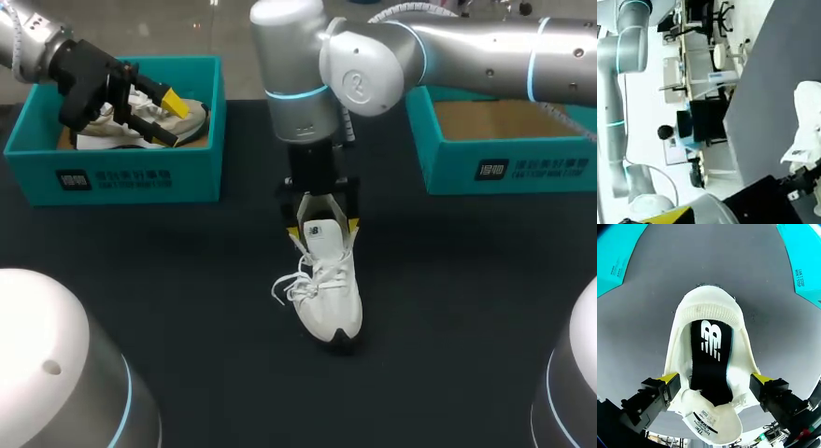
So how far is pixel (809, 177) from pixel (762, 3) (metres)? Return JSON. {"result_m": 2.48}
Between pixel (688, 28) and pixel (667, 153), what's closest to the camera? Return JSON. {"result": "pixel (667, 153)"}
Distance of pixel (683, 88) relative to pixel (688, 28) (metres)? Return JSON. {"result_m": 1.20}
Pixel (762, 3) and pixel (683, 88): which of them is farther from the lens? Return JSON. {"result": "pixel (683, 88)"}
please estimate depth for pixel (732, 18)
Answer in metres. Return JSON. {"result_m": 3.38}
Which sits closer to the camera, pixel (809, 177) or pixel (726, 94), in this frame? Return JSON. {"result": "pixel (809, 177)"}
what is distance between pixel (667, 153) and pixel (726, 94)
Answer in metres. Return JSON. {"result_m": 1.37}
